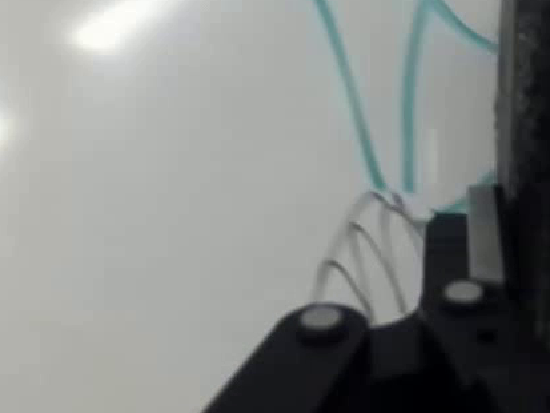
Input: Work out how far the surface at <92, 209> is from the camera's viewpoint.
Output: Estimated at 7.7 in.
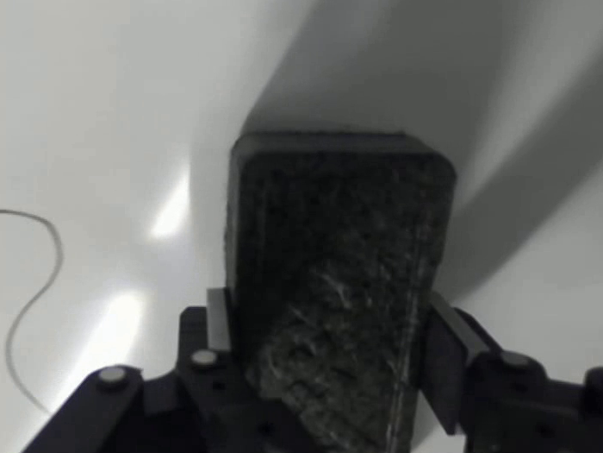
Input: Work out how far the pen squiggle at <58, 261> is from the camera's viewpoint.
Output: Estimated at 6.5 in.
